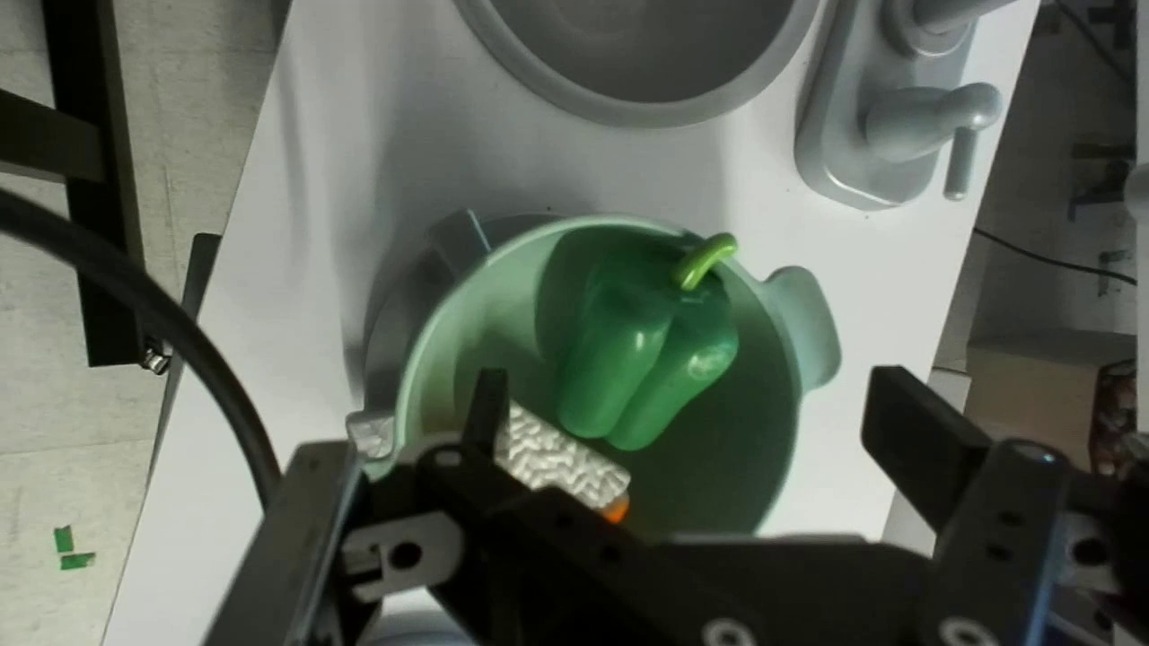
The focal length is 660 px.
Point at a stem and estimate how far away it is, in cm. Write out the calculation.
Pixel: (704, 261)
Endpoints: (678, 283), (732, 234)
Apparent size = √((732 − 678)² + (283 − 234)²) = 73 px
Actual size ≈ 1.9 cm
Distance = focal length × actual size ÷ apparent size = 660 × 1.9 ÷ 73 = 17.2 cm
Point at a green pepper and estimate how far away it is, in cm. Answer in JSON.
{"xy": [642, 354], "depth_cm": 17.2}
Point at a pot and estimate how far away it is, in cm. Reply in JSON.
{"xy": [732, 475], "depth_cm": 19.7}
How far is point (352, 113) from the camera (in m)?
0.236
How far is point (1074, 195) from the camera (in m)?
1.230
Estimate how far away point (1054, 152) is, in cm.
121.6
